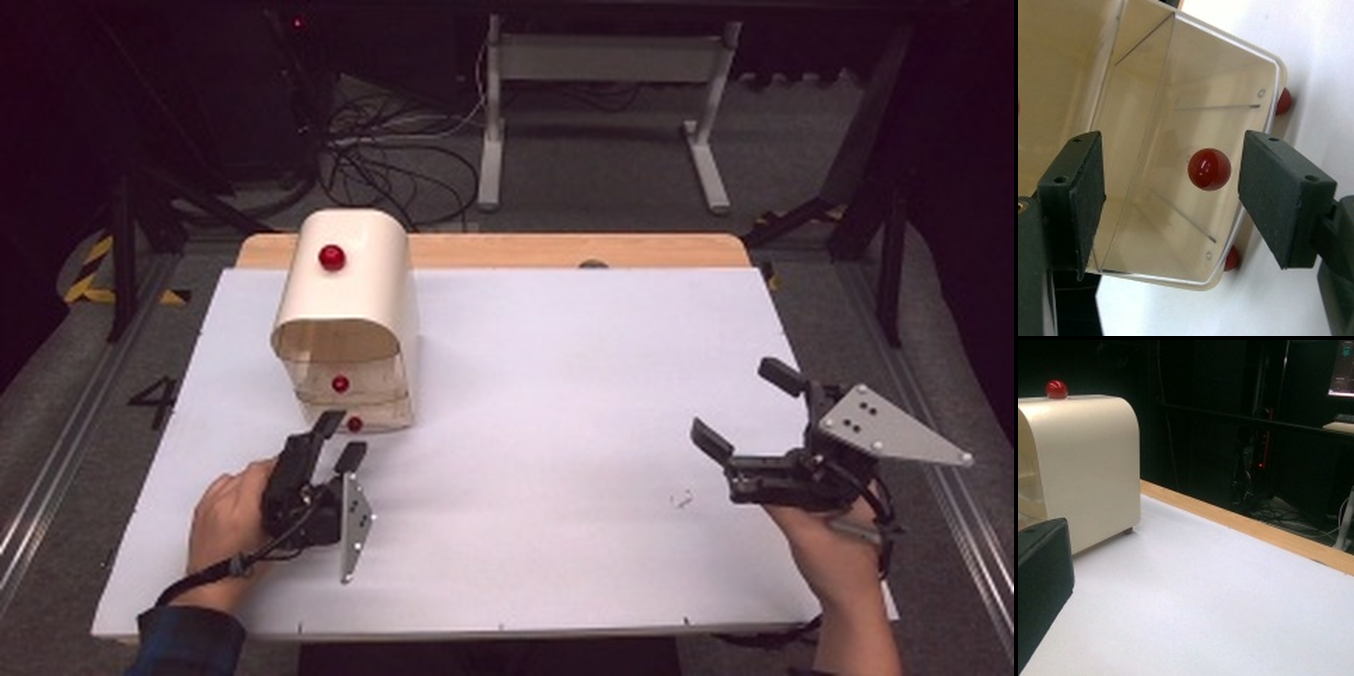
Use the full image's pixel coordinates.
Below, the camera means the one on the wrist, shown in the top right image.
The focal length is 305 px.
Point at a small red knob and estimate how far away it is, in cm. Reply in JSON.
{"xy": [1209, 168], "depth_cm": 12.1}
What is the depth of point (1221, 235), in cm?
16.9
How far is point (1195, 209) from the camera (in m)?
0.203
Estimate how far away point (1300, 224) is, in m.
0.077
